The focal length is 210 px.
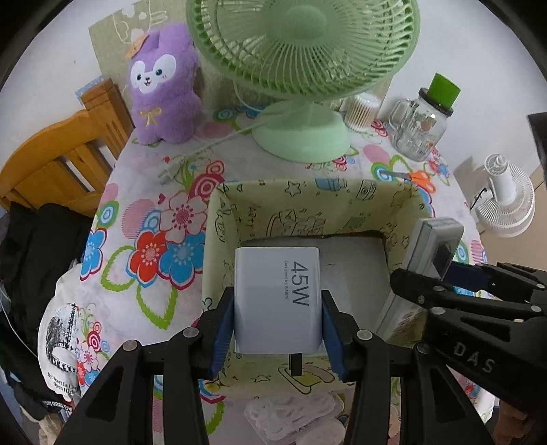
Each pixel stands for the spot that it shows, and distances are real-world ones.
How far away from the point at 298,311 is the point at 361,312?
0.474 ft

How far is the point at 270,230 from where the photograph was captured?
21.0cm

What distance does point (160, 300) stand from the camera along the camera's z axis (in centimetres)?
21.0

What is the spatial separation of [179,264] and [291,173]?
19.7 centimetres

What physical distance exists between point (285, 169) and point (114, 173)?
309 millimetres

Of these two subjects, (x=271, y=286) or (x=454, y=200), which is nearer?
(x=271, y=286)

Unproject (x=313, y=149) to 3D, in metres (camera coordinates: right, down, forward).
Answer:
(0.059, -0.139, 0.301)

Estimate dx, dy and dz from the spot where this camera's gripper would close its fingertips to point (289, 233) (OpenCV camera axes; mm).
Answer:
(15, -40, 89)

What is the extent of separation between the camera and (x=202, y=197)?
0.270 meters

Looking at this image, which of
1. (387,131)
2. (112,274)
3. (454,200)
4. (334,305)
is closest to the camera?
(334,305)

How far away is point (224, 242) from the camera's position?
0.155 meters

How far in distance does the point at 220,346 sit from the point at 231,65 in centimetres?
23.8

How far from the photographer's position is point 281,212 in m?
0.183

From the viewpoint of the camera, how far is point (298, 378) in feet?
0.370

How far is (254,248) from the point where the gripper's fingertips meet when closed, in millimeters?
39

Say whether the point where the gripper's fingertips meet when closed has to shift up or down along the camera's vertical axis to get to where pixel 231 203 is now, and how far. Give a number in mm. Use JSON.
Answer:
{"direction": "up", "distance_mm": 64}

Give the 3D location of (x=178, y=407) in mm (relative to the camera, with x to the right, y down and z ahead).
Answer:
(-27, 47, 40)

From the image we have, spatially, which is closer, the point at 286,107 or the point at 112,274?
the point at 112,274

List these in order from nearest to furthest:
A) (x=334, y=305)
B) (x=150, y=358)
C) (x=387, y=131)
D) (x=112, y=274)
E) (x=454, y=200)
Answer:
(x=150, y=358) → (x=334, y=305) → (x=112, y=274) → (x=454, y=200) → (x=387, y=131)

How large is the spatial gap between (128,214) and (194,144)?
6.34 inches

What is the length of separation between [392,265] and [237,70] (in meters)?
0.274

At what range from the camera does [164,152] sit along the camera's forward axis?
1.012ft

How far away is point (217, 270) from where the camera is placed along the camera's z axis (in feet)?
0.450

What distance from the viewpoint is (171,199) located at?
26.7 centimetres

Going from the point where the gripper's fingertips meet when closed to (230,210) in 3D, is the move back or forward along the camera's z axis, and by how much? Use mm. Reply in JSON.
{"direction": "forward", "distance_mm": 43}

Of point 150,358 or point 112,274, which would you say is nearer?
point 150,358

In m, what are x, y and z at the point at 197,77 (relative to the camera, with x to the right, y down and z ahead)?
(-0.148, -0.306, 0.291)
